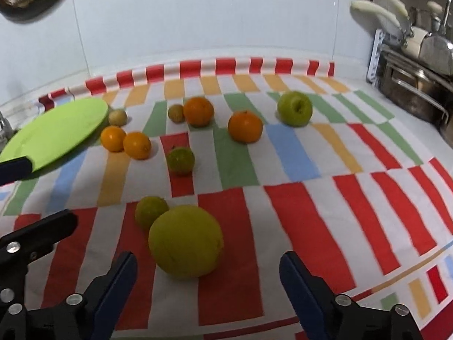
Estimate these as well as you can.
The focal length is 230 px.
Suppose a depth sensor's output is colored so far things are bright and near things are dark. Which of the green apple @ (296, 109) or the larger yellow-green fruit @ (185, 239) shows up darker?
the larger yellow-green fruit
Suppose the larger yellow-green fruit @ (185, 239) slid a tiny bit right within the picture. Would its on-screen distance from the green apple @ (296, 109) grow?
no
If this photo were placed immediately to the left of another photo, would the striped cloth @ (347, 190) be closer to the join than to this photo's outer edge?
yes
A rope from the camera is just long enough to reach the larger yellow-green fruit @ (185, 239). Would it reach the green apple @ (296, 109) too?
no
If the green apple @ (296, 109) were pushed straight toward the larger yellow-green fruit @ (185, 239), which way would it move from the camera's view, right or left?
left
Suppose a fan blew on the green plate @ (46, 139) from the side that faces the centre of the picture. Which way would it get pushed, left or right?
left
